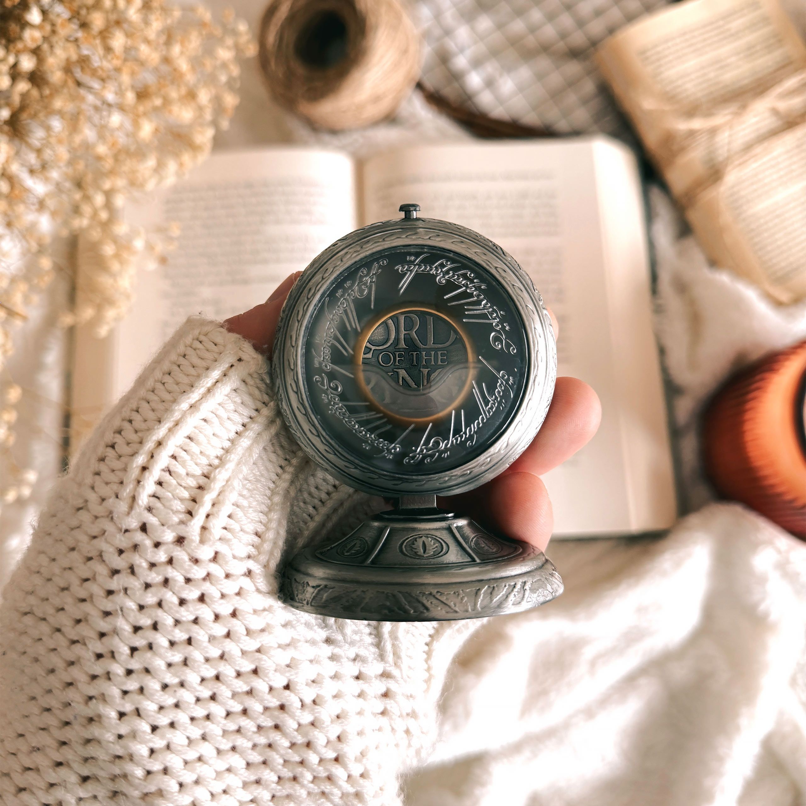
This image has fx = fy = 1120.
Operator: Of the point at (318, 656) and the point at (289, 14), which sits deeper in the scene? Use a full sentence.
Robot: Between the point at (318, 656) and the point at (289, 14), the object deeper in the scene is the point at (289, 14).
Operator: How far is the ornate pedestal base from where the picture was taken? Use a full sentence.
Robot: The estimated depth of the ornate pedestal base from the camera is 0.228 m.
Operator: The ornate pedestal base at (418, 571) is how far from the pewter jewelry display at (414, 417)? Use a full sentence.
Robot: A straight line from the pewter jewelry display at (414, 417) to the ornate pedestal base at (418, 571) would be 0.032 m long.
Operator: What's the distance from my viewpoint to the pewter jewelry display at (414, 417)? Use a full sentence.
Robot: As far as I can tell, the pewter jewelry display at (414, 417) is 0.236 m from the camera.
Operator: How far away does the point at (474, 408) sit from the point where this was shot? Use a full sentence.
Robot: Along the camera's viewing axis, the point at (474, 408) is 0.236 m out.
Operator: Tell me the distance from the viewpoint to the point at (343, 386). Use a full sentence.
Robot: As far as I can tell, the point at (343, 386) is 0.237 m from the camera.
